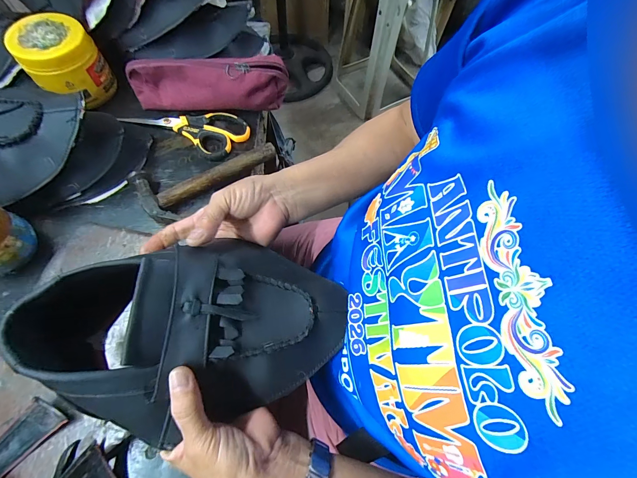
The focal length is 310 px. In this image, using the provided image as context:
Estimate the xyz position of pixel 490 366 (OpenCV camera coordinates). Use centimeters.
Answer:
(9.0, 6.7, 16.0)

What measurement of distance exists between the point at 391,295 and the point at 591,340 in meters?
0.112

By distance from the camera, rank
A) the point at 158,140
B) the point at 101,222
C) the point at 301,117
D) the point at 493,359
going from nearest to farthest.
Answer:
the point at 493,359
the point at 101,222
the point at 158,140
the point at 301,117

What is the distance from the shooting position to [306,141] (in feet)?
4.560

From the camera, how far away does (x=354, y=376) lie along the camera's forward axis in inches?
9.68

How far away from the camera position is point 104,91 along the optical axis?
463mm

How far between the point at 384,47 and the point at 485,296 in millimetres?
1269

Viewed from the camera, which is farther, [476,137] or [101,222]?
[101,222]

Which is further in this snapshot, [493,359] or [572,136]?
[493,359]

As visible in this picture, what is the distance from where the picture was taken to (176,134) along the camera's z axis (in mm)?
458

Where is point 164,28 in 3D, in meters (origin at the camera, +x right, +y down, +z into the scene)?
(-0.229, -0.313, 0.454)

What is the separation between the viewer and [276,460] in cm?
24.1

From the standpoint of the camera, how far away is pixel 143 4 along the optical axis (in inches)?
16.93

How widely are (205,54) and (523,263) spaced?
0.532 m

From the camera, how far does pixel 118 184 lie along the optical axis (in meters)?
0.418

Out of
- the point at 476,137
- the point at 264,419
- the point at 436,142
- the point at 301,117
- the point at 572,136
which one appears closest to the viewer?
the point at 572,136

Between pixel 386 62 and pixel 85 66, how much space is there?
112.1 centimetres

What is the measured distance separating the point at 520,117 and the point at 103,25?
21.76 inches

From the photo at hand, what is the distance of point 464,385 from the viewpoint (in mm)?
170

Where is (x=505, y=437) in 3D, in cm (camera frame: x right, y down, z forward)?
(9.3, 9.9, 15.2)

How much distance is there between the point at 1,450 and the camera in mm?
270

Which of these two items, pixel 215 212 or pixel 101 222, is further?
pixel 101 222

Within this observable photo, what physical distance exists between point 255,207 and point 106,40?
0.389 metres
